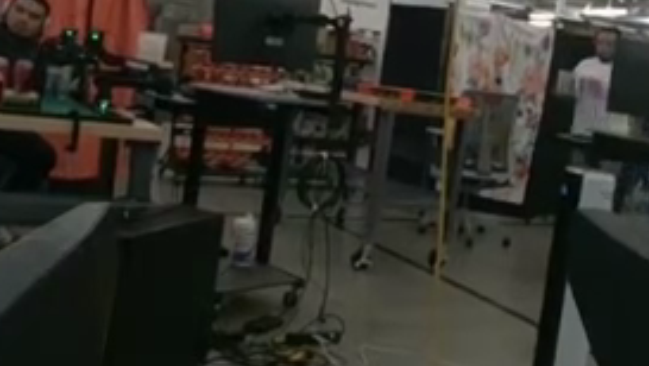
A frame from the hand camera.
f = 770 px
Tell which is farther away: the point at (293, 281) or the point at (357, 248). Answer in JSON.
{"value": "point at (357, 248)"}
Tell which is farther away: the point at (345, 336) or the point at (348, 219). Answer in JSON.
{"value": "point at (348, 219)"}
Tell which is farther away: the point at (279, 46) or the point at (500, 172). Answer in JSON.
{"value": "point at (500, 172)"}
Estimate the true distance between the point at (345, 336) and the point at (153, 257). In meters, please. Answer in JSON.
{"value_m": 1.06}
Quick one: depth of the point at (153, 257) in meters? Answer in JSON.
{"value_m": 2.09}
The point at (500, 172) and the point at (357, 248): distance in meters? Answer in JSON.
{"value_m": 0.95}
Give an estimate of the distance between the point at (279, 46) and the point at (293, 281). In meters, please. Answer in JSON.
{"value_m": 0.98}
